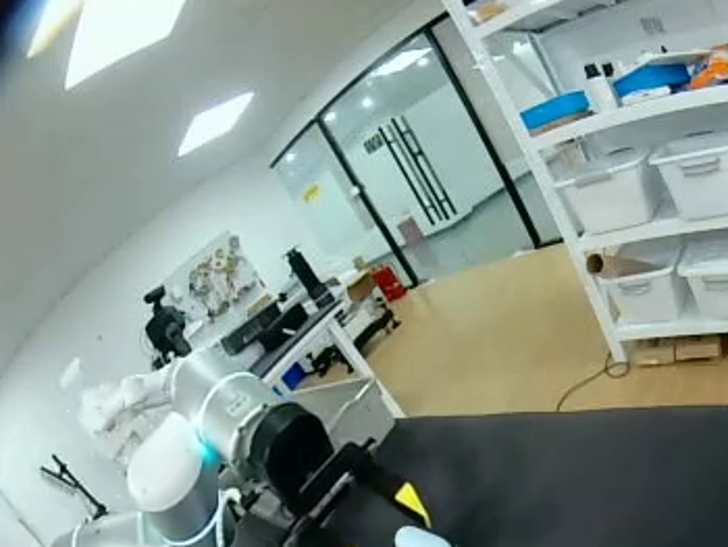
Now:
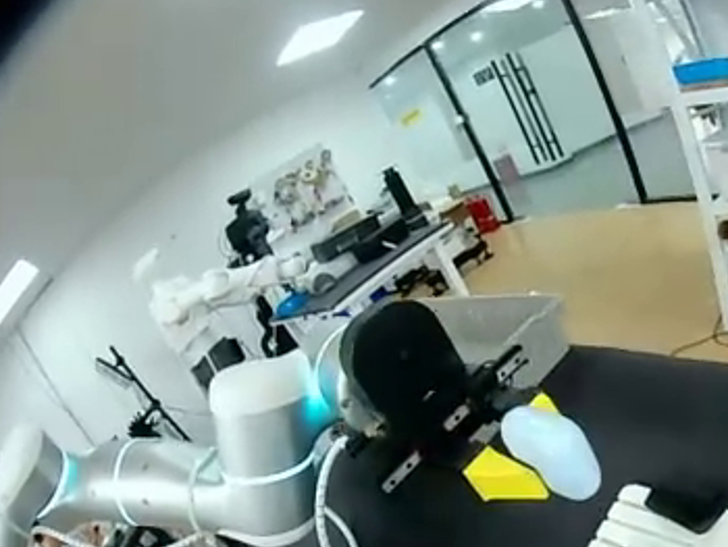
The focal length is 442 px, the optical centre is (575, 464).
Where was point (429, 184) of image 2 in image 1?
[335, 258]
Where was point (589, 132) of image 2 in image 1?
[480, 184]
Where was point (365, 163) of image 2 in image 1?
[272, 245]
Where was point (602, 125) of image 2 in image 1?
[490, 176]
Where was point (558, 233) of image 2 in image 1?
[459, 292]
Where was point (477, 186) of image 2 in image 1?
[380, 255]
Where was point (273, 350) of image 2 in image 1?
hidden
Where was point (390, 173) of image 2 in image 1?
[293, 254]
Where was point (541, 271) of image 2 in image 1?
[445, 332]
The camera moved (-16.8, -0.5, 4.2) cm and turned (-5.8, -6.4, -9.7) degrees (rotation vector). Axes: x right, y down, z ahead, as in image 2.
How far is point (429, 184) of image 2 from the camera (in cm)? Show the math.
In image 1: (335, 258)
Lens distortion: too large to triangulate
Estimated depth ≈ 412.4 cm
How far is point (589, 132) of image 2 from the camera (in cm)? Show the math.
In image 1: (480, 184)
Lens distortion: too large to triangulate
Estimated depth ≈ 294.8 cm
